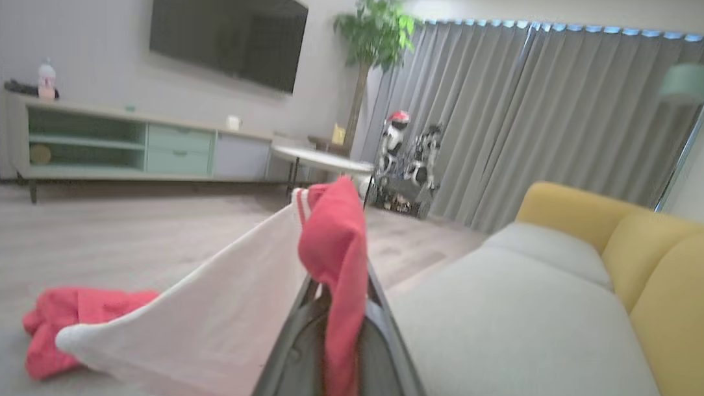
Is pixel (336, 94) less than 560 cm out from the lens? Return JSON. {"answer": true}
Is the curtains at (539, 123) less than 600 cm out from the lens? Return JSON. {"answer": true}
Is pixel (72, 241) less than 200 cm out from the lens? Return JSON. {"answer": true}
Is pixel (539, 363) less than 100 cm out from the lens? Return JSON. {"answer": true}
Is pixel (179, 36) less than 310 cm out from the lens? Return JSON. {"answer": true}
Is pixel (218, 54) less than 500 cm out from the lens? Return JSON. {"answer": true}
